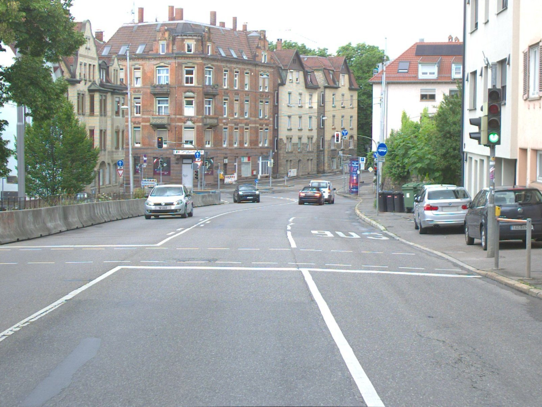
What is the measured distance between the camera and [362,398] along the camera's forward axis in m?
8.61

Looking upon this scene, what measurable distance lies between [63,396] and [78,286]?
8703mm

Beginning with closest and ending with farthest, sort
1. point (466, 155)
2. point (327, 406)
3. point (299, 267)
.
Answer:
point (327, 406) < point (299, 267) < point (466, 155)

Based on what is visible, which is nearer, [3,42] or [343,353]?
[343,353]

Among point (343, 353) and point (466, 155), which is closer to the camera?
point (343, 353)

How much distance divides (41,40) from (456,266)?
62.8 ft

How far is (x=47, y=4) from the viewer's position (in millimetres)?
34886

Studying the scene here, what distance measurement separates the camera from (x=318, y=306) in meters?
14.9

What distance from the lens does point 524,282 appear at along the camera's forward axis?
19.4 meters

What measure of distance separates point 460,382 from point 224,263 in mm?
13731

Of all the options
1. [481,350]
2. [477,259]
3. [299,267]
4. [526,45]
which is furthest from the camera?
[526,45]

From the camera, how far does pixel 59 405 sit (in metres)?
8.17

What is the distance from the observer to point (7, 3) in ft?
113

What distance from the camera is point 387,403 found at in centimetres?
829

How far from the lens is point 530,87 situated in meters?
32.9

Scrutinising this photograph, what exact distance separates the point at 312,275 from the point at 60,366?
10523mm

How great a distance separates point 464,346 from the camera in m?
11.5

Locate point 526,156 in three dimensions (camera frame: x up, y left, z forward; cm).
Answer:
(132, -731, 3317)

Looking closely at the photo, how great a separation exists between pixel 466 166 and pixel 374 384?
39.4 metres

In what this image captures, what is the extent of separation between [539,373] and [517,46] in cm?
2580

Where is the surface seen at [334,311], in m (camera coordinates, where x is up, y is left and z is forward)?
(-1.34, -0.80, 14.58)

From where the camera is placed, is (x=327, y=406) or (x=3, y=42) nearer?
(x=327, y=406)

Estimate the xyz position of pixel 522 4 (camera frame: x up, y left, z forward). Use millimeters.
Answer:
(5699, -7247, 33361)
